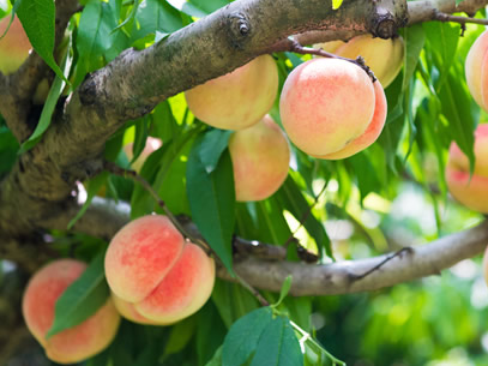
What's the camera's distance to the twig at pixel (x=330, y=55)? A rough figure will do. Write numbers in words.
seventy-seven centimetres
What's the camera's distance to the peach on branch at pixel (x=157, y=271)? A rough figure will do. Write numbers in words.
eighty-five centimetres
Say the depth of the point at (x=185, y=42). A rough figure will do. Write numbers in words.
seventy-six centimetres
How much distance separates the camera from the point at (x=222, y=59)? A rough figure will do. Write numbers in words.
seventy-five centimetres
Compute the depth of the point at (x=485, y=171) in camera coordinates. A rough figure will do. Write numbers in words.
one hundred five centimetres
